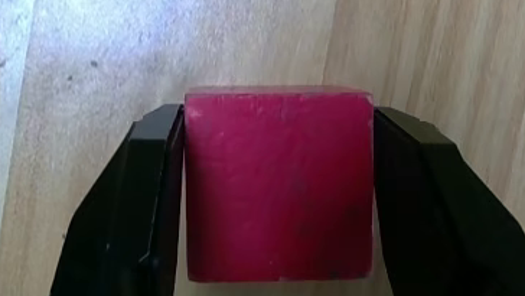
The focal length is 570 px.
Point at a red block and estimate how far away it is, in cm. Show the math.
Location: (279, 159)
Opposite edges: (279, 88), (279, 279)
Size in pixels = 279 - 88 = 191 px
Actual size ≈ 4.2 cm
Depth = focal length * actual size / size in pixels = 570 * 4.2 / 191 = 12.5 cm
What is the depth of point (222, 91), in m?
0.13
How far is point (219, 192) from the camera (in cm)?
12.4
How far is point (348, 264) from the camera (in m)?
0.13
